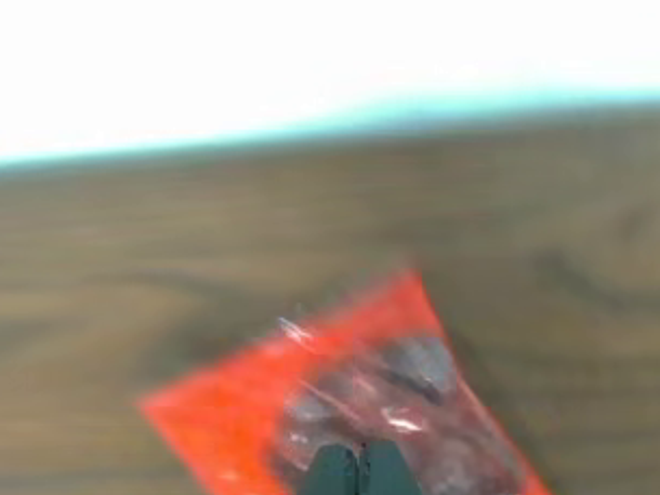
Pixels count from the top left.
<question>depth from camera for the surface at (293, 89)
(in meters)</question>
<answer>approximately 0.310 meters</answer>
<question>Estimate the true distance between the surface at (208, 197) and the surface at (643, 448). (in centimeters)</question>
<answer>approximately 19.9 centimeters</answer>
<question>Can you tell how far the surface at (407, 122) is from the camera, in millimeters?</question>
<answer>approximately 313 millimeters</answer>
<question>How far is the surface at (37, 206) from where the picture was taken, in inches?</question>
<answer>approximately 11.2 inches</answer>
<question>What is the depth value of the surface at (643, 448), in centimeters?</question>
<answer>approximately 26.8 centimeters</answer>
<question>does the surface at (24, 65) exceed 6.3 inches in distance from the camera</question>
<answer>yes</answer>
